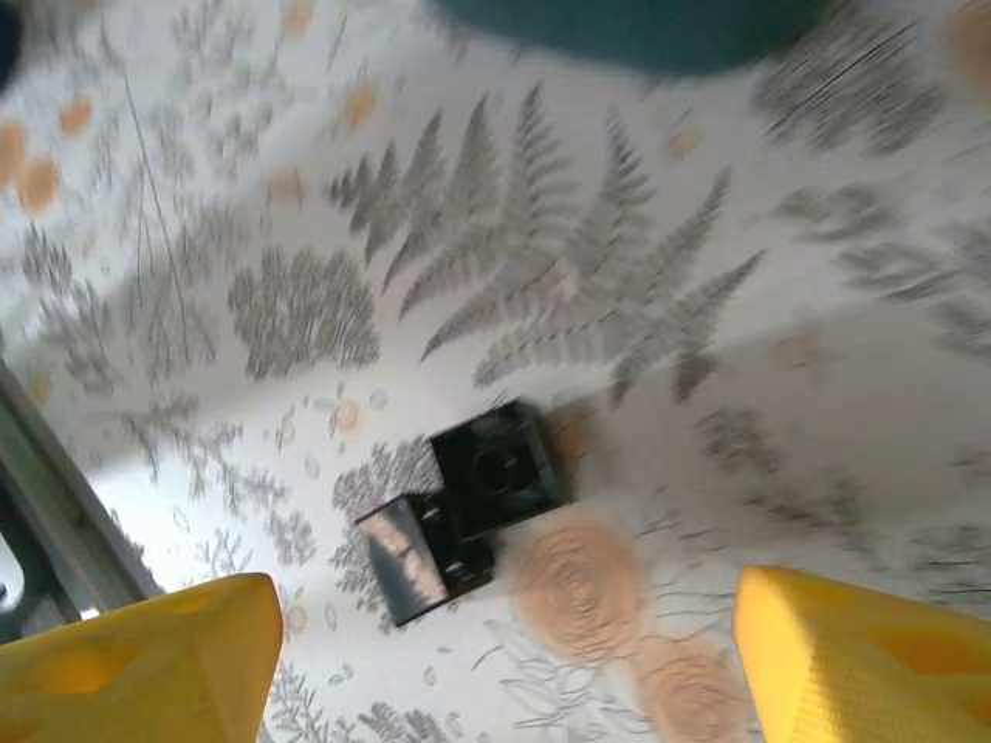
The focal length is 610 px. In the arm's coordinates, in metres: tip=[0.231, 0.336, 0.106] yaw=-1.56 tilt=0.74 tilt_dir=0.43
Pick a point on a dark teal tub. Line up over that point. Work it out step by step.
Dark teal tub: pixel (683, 37)
Spot straight below the gripper: (612, 557)
Offset right in the image ~ 0.034 m
Offset up in the image ~ 0.157 m
Image right, in the arm's axes = (cos(yaw), sin(yaw)) = (cos(-1.56), sin(-1.56)) = (0.011, -1.000)
Image up, in the arm's axes = (-sin(yaw), cos(yaw)) = (1.000, 0.011)
Move = offset right * image right + offset up * image up = 0.034 * (0.011, -1.000) + 0.157 * (1.000, 0.011) = (0.157, -0.032) m
Goal = tip + move = (0.231, 0.336) + (0.157, -0.032) = (0.388, 0.304) m
Length of the move = sqrt(0.157**2 + (-0.032)**2) = 0.160 m
Lined up before the move (within 0.02 m)? 0.160 >= 0.02, so no
